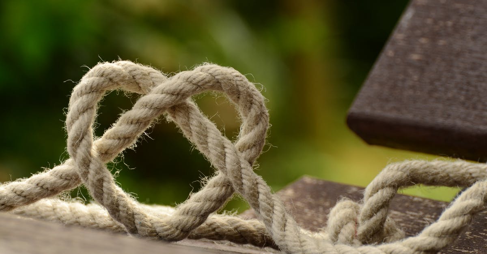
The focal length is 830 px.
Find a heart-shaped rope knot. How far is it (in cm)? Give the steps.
Location: (141, 120)
Endpoints: (68, 146), (267, 126)
Span in pixels = √((267 − 68)² + (146 − 126)²) = 200 px
Physical span ≈ 7.8 cm
Distance = focal length × physical span / span in pixels = 830 × 7.8 / 200 = 32.4 cm
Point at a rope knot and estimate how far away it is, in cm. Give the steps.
Location: (355, 226)
Endpoints: (328, 218), (403, 237)
Span in pixels = √((403 − 328)² + (237 − 218)²) = 77 px
Physical span ≈ 3.3 cm
Distance = focal length × physical span / span in pixels = 830 × 3.3 / 77 = 35.6 cm
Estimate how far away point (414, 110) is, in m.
0.419
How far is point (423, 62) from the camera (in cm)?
44.1
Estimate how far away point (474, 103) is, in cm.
41.1
